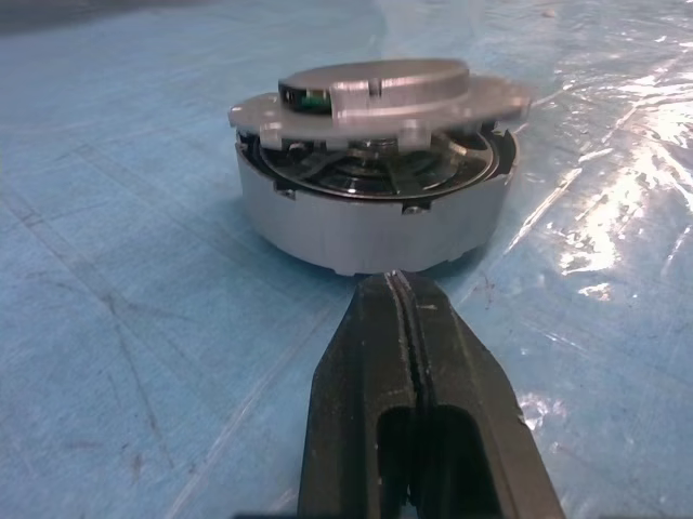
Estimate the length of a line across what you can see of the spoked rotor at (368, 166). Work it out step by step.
True span ≈ 8.5 cm
Edges: (241, 175), (514, 157)
Span in the image = √((514 − 241)² + (175 − 157)²) = 274 px
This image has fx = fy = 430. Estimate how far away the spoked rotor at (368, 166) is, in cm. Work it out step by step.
Distance from the camera = focal length × true span / span in the image = 430 × 8.5 / 274 = 13.3 cm
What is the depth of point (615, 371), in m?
0.113
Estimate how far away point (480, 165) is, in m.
0.129
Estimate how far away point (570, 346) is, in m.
0.119
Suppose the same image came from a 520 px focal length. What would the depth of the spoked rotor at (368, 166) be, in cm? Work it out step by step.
Distance from the camera = focal length × true span / span in the image = 520 × 8.5 / 274 = 16.1 cm
